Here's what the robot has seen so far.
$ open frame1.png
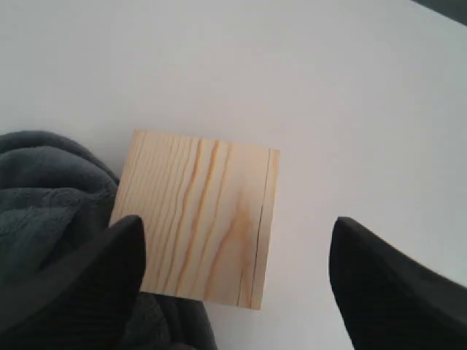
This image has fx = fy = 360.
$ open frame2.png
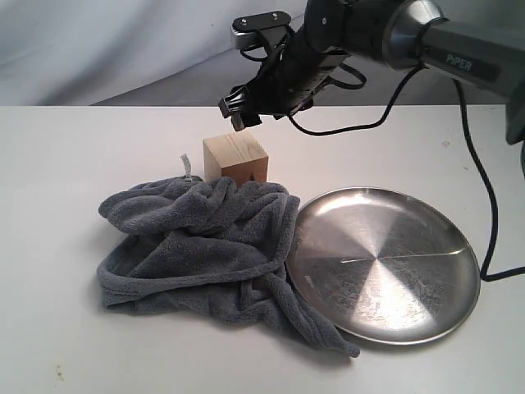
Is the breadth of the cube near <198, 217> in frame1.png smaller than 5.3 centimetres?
No
